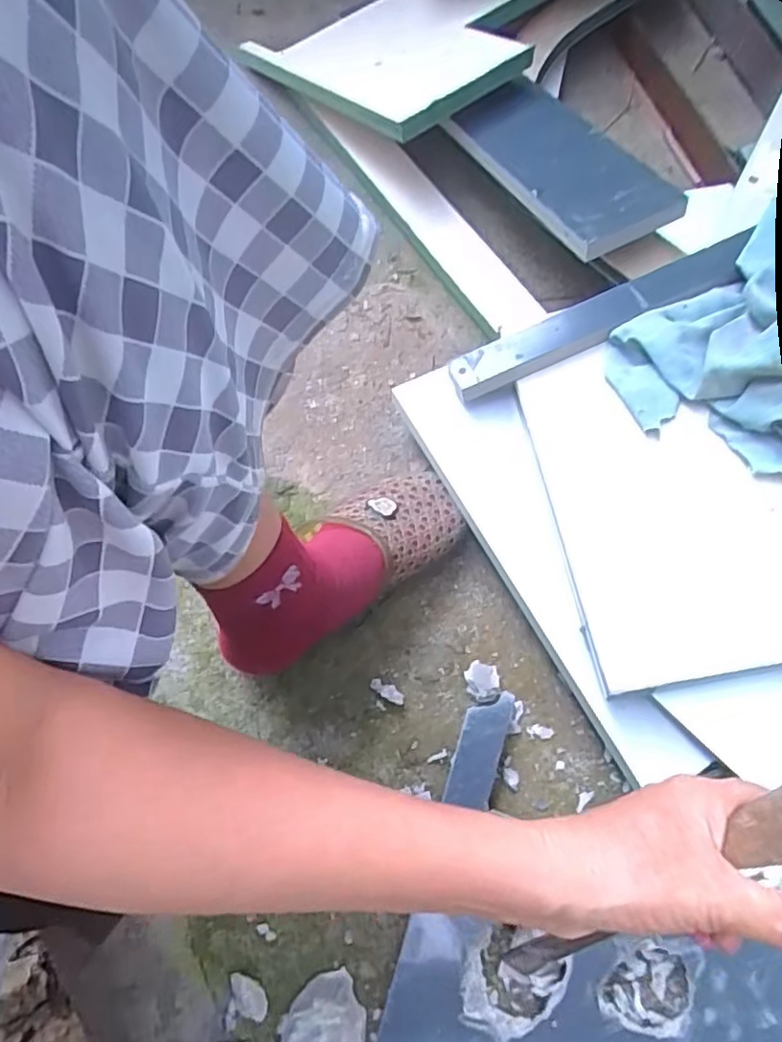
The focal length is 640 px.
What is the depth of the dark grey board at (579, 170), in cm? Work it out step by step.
Opposite edges: (487, 94), (642, 237)
True size ≈ 18.9 cm
Size in pixels = √((642 − 487)² + (237 − 94)²) = 211 px
Distance = focal length × true size ÷ size in pixels = 640 × 18.9 ÷ 211 = 57.3 cm
